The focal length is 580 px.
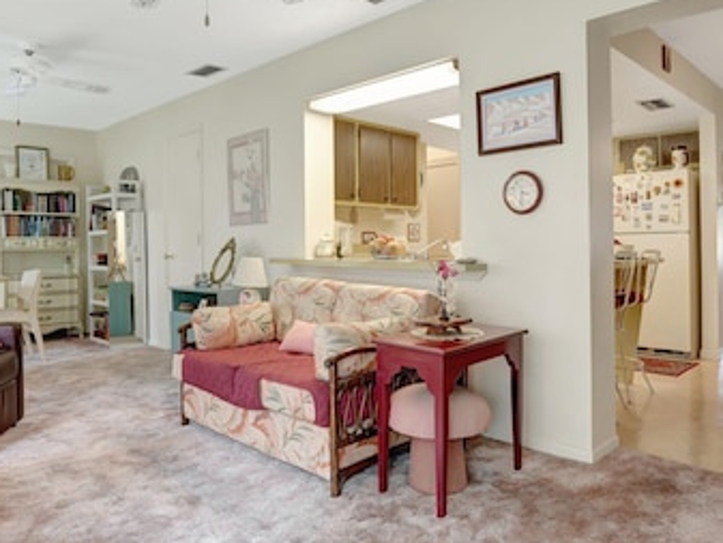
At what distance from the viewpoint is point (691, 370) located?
473 cm

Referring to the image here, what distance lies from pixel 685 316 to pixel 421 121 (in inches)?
116

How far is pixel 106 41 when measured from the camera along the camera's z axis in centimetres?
408

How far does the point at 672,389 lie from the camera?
4188 millimetres

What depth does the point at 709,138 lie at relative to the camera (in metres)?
5.05

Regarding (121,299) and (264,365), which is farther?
(121,299)

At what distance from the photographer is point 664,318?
531 cm

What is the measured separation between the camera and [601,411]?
2932 millimetres

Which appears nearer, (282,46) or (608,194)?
(608,194)

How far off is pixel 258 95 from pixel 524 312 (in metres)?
2.87

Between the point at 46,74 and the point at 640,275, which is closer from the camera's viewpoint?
the point at 640,275

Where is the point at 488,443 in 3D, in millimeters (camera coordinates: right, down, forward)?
(694, 926, 3208)

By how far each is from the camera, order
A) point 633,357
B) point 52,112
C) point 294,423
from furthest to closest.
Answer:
1. point 52,112
2. point 633,357
3. point 294,423

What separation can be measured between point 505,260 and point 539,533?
1.39m

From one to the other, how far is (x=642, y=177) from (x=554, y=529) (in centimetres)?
415

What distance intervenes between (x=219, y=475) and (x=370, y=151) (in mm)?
2924

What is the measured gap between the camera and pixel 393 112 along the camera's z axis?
4729 millimetres

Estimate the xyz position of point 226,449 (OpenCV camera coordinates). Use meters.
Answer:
(-0.72, 0.94, 3.20)

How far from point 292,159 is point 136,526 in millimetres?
2748

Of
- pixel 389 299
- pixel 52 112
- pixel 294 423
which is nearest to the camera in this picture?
pixel 294 423

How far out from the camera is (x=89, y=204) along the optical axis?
7.02m

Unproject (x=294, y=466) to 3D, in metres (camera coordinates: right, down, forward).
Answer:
(-0.32, 0.95, 2.94)

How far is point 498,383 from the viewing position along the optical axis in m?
3.21
